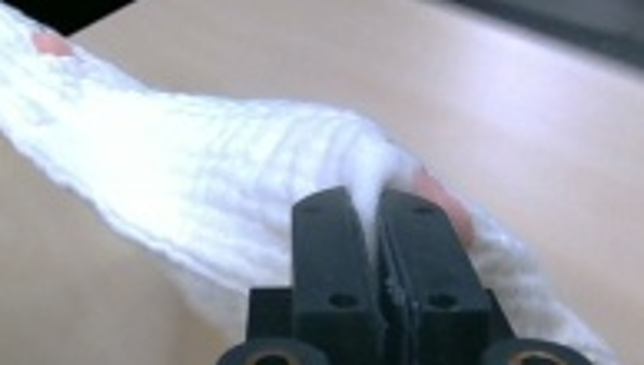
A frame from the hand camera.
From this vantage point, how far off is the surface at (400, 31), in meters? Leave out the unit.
0.537
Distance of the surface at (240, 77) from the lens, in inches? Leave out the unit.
20.7
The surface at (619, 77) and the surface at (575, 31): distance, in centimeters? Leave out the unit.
127.0
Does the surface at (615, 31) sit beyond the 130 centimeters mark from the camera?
yes
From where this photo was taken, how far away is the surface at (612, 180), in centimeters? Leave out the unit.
39.5
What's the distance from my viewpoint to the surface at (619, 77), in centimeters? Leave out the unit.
45.8
